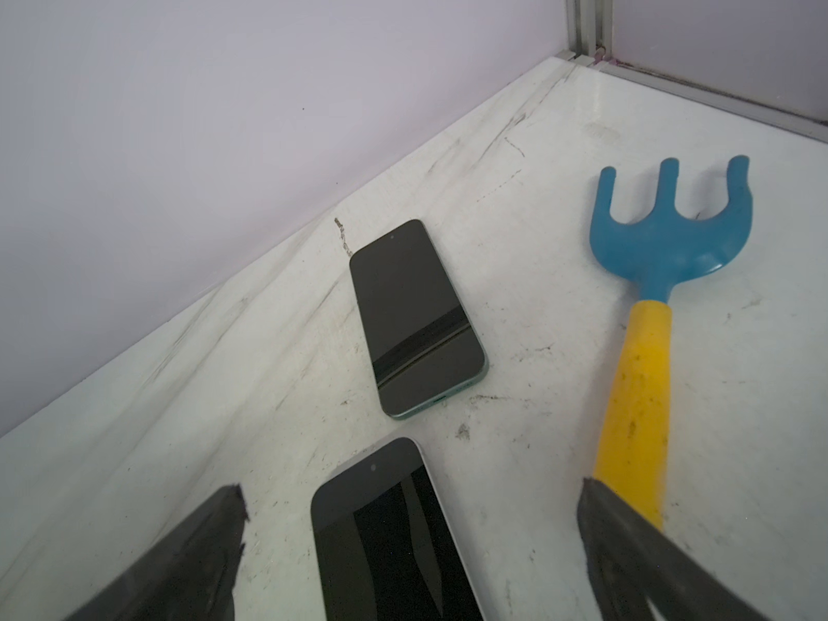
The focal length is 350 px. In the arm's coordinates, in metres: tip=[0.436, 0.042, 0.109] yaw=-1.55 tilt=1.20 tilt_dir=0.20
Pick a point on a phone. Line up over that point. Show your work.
Phone: at (393, 572)
Spot straight below the gripper: (495, 549)
Offset right in the picture: about -0.047 m
Offset up in the picture: about -0.008 m
Picture right, in the arm's axes = (cos(yaw), sin(yaw)) = (cos(-1.55), sin(-1.55)) = (0.021, -1.000)
Picture up, in the arm's axes = (-sin(yaw), cos(yaw)) = (1.000, 0.021)
Move = offset right * picture right + offset up * picture up = -0.047 * (0.021, -1.000) + (-0.008) * (1.000, 0.021) = (-0.009, 0.047) m
Target = tip + move = (0.436, 0.042) + (-0.009, 0.047) = (0.427, 0.089) m
Length of the move = sqrt((-0.009)^2 + 0.047^2) = 0.048 m
Lined up already (within 0.02 m)? 0.048 >= 0.02, so no
